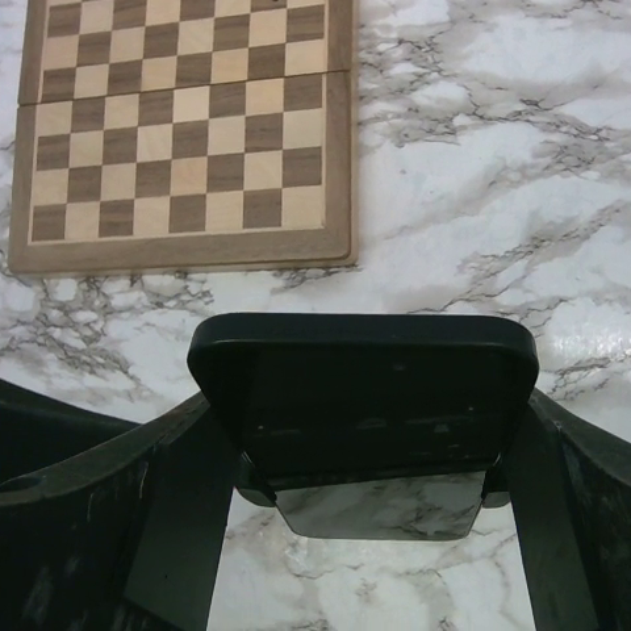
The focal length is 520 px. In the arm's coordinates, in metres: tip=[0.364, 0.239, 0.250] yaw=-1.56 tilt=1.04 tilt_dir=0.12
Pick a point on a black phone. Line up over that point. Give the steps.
Black phone: at (371, 423)
Going straight down, the gripper lands at: (372, 386)
Gap right in the picture ≈ 0.005 m
Gap up in the picture ≈ -0.009 m
Picture right, in the arm's axes = (cos(yaw), sin(yaw)) = (cos(-1.56), sin(-1.56)) = (0.011, -1.000)
Picture up, in the arm's axes = (-sin(yaw), cos(yaw)) = (1.000, 0.011)
Move = gap right × picture right + gap up × picture up = 0.005 × (0.011, -1.000) + (-0.009) × (1.000, 0.011) = (-0.009, -0.005) m
New position = tip + move = (0.364, 0.239) + (-0.009, -0.005) = (0.355, 0.234) m
Distance to move = √((-0.009)² + (-0.005)²) = 0.010 m
Lined up already (within 0.02 m)? 0.010 < 0.02, so yes
